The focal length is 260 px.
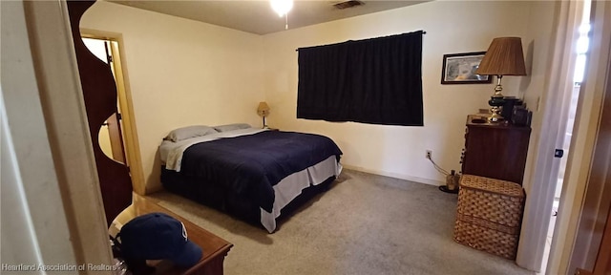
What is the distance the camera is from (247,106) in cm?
461

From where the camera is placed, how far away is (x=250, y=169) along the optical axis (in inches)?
91.7

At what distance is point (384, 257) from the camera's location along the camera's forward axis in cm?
201

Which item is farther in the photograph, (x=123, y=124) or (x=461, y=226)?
(x=123, y=124)

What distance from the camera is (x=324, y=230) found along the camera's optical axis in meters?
2.39

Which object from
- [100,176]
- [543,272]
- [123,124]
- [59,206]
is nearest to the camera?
[59,206]

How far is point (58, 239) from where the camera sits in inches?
14.8

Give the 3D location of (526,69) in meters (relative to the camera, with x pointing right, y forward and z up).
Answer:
(1.96, 2.29, 0.61)

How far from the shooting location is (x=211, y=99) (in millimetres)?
3961

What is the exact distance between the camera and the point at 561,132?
1596 millimetres

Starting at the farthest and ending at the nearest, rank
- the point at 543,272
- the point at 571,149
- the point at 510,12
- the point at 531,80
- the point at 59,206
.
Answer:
the point at 510,12 > the point at 531,80 > the point at 543,272 > the point at 571,149 > the point at 59,206

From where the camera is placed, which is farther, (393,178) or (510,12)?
(393,178)

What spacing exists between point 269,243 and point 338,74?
8.83 ft

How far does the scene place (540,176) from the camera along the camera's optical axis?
5.49 ft

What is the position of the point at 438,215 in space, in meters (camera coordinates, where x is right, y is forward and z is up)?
(1.35, 2.62, -0.79)

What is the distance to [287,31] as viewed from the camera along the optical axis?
14.3 ft

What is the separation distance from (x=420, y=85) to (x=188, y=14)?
3.16 m

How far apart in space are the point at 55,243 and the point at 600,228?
3.84ft

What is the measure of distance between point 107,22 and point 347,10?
2.82m

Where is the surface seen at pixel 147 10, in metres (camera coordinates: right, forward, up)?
(-1.92, 3.14, 1.55)

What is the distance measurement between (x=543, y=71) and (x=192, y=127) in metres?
3.69

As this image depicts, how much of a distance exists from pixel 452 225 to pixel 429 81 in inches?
70.1

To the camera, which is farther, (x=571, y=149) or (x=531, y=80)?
(x=531, y=80)
